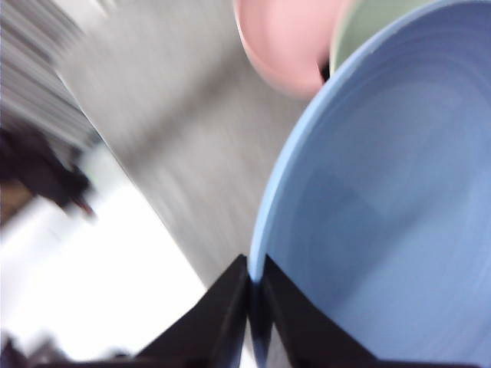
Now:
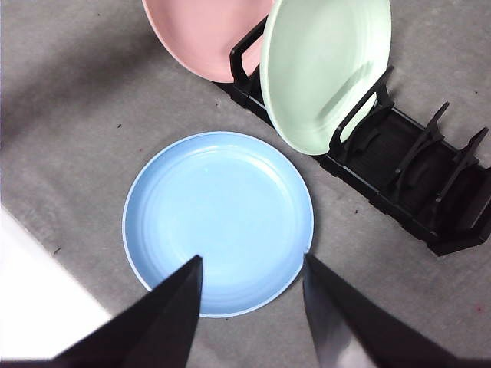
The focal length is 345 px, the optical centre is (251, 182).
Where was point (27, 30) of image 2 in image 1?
[168, 60]
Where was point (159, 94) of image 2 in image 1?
[261, 104]
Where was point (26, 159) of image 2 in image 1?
[160, 162]
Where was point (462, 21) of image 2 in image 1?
out of view
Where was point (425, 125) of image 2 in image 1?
out of view
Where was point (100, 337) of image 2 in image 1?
on the gripper
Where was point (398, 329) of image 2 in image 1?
on the gripper
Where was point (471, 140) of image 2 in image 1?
out of view
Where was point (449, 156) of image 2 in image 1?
out of view
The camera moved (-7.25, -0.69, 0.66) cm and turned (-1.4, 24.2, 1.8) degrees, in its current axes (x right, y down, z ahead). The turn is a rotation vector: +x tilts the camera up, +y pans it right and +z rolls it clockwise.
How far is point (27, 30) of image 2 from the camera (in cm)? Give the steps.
Match in image 1: (168, 60)
Lens distortion: small
Without the rotation = (168, 60) rotated by (1.4, -24.2, -1.8) degrees = (-23, 26)
Disparity in x = -23 - 27 = -50 px
Pixels from centre = -23 - 251 = -274 px
Depth = (focal length * move right - pixels from centre * move ahead) / disparity = (345 * (-7.25) - (-274) * 0.66) / (-50) = (-2501.25 - (-180.84)) / (-50) = -2320.41 / (-50) = 46.4 cm
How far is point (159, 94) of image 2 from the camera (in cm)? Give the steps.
Match in image 1: (261, 104)
Lens distortion: small
Without the rotation = (261, 104) rotated by (1.4, -24.2, -1.8) degrees = (104, 90)
Disparity in x = 104 - 159 = -55 px
Pixels from centre = 104 - 251 = -147 px
Depth = (focal length * move right - pixels from centre * move ahead) / disparity = (345 * (-7.25) - (-147) * 0.66) / (-55) = (-2501.25 - (-97.02)) / (-55) = -2404.23 / (-55) = 43.7 cm
